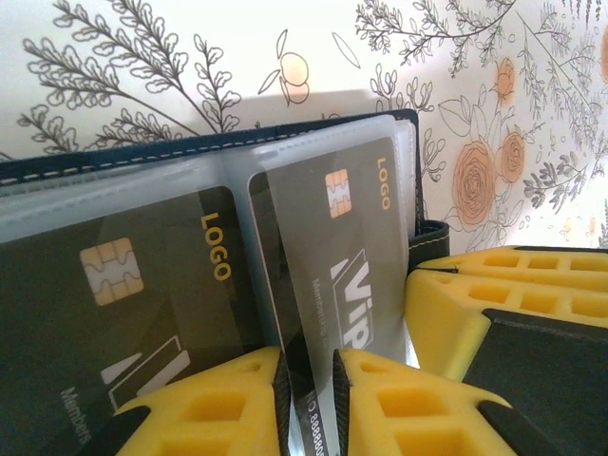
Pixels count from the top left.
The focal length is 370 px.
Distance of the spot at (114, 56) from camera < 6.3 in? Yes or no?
yes
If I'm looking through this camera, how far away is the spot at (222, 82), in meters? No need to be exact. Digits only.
0.09
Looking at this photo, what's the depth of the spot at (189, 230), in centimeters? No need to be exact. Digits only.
7
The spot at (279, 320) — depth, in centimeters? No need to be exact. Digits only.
8
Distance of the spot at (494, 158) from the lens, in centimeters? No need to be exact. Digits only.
18
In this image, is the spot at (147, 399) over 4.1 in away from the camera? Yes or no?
no
